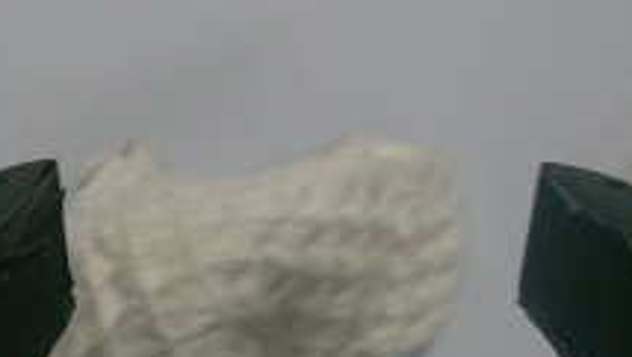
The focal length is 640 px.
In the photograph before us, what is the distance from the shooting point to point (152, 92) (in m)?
0.22

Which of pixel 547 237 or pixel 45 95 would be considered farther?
pixel 45 95

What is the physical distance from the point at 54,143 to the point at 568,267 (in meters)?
0.17

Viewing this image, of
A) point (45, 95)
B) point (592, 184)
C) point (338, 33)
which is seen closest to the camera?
point (592, 184)

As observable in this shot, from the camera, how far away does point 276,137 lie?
0.714ft

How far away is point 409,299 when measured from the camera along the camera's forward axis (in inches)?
7.21

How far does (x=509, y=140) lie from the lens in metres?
0.22

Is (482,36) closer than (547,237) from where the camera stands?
No

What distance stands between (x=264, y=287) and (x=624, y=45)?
17.2 centimetres

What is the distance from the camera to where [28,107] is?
216 mm

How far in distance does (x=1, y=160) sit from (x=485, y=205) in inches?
6.30

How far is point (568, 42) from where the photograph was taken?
0.25m

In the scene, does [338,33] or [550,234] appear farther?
[338,33]

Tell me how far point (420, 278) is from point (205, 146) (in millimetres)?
83

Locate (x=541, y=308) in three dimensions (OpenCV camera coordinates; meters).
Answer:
(0.034, 0.020, 0.101)

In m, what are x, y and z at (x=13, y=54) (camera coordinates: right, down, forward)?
(-0.111, -0.046, 0.227)

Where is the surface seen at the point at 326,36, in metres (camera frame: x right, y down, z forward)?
(0.003, -0.052, 0.240)

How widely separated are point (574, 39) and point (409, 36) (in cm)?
6.1

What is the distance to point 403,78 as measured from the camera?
233mm

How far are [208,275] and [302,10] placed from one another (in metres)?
0.13

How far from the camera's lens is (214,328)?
148 mm

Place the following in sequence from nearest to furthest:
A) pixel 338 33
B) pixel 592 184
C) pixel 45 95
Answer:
1. pixel 592 184
2. pixel 45 95
3. pixel 338 33

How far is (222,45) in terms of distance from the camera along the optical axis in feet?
0.77
